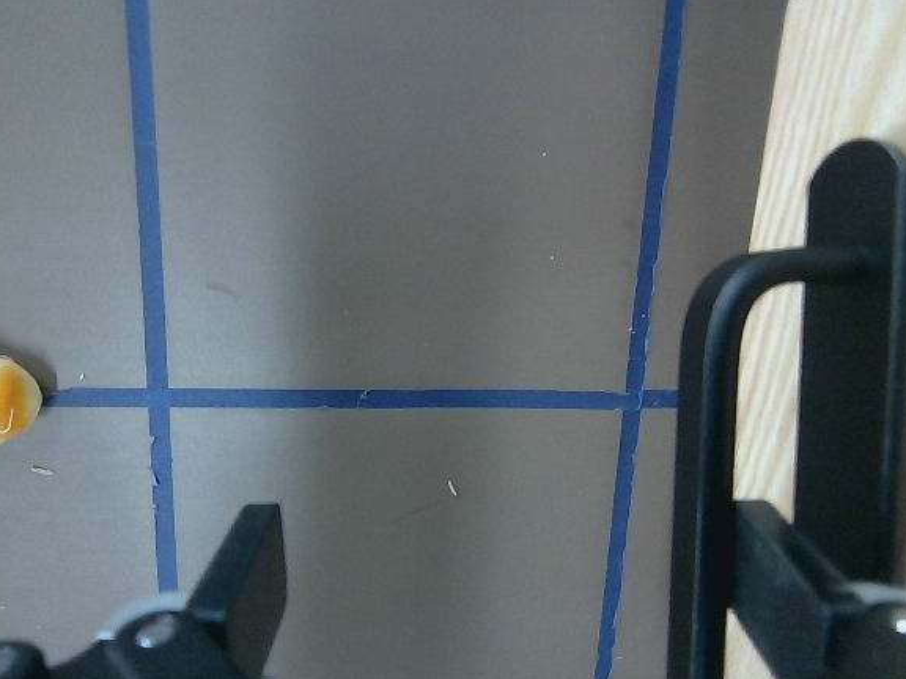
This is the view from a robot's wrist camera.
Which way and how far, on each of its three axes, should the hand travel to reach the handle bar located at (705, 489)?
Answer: Right: 0.036 metres, up: 0.016 metres and back: 0.019 metres
